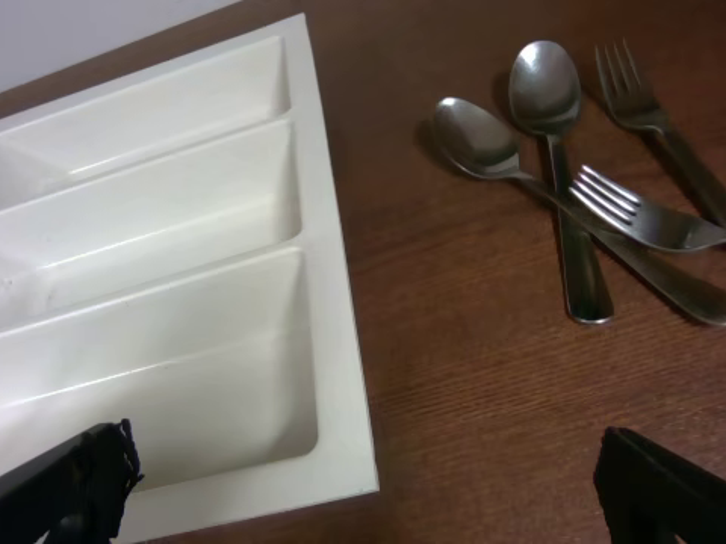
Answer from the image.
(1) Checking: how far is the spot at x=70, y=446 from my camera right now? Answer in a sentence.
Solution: The spot at x=70, y=446 lies at roughly 7.9 cm from the camera.
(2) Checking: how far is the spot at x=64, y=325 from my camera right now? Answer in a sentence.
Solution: The spot at x=64, y=325 lies at roughly 23.5 cm from the camera.
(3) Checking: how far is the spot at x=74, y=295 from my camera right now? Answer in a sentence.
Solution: The spot at x=74, y=295 lies at roughly 30.7 cm from the camera.
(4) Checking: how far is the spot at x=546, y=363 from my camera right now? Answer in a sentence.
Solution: The spot at x=546, y=363 lies at roughly 21.2 cm from the camera.
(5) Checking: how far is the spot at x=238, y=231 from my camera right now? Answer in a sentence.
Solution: The spot at x=238, y=231 lies at roughly 30.5 cm from the camera.
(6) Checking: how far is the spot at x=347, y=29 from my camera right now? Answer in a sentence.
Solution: The spot at x=347, y=29 lies at roughly 43.5 cm from the camera.
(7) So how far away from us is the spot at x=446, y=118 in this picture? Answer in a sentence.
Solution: From the viewpoint of this photo, the spot at x=446, y=118 is 29.1 cm away.
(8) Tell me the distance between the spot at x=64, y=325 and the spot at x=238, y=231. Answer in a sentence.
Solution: A string stretched from the spot at x=64, y=325 to the spot at x=238, y=231 would measure 10.9 cm.
